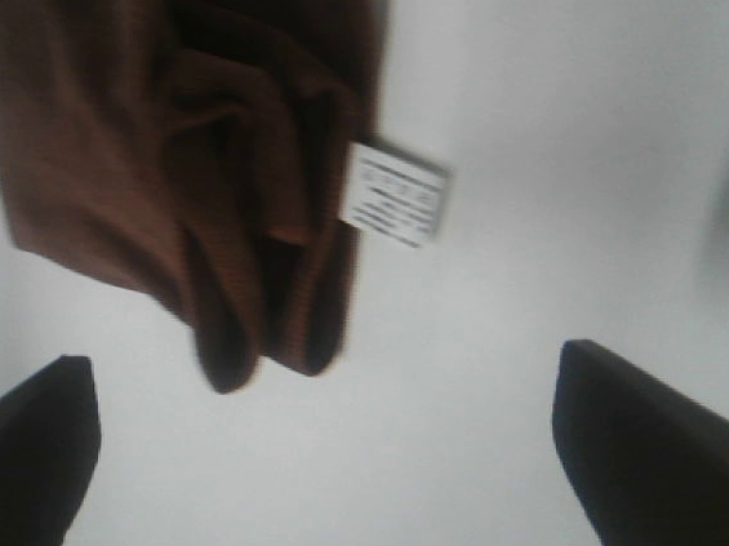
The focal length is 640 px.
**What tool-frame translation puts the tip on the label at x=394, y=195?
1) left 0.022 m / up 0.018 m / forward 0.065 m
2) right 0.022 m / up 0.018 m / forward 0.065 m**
2

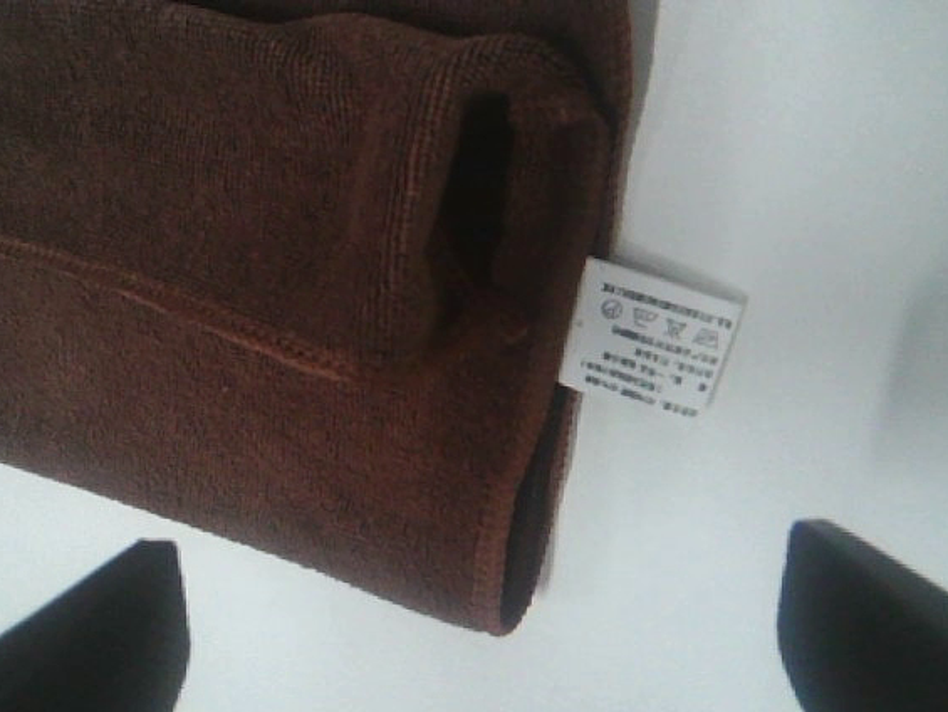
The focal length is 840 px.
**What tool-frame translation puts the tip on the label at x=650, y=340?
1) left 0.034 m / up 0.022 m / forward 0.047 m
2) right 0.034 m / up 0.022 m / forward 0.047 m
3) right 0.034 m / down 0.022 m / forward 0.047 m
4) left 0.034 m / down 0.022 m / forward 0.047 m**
2

